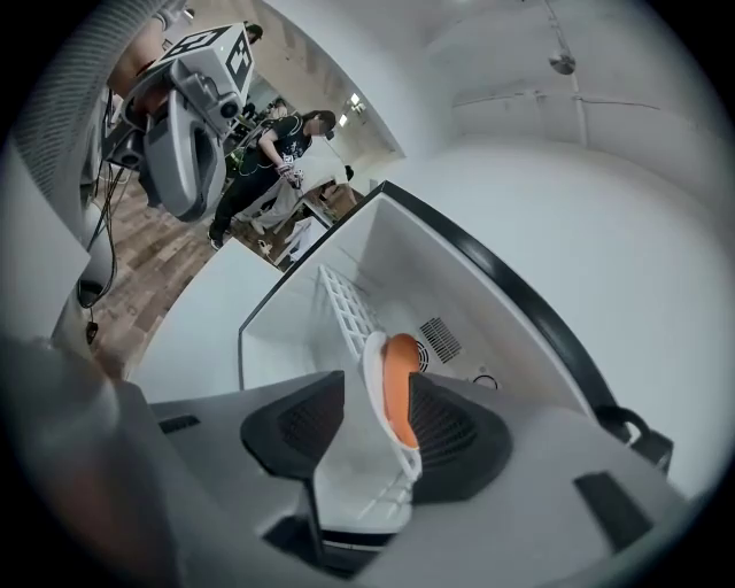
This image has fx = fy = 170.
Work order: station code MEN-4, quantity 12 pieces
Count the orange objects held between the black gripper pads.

There is one orange object between the pads.

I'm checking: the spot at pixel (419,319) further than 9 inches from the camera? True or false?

True.

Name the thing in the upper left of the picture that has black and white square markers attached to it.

A grey robotic gripper

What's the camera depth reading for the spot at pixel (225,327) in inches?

~13.7 inches.

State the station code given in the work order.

The station code is MEN-4.

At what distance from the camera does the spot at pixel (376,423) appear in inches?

~12.7 inches.

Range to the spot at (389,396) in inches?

~6.4 inches.

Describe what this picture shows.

A fisheye view from a gripper shows its black pads around an orange and white object over an open white bin with a dark rim, with another gripper and a person in black in a room with a wooden floor behind.

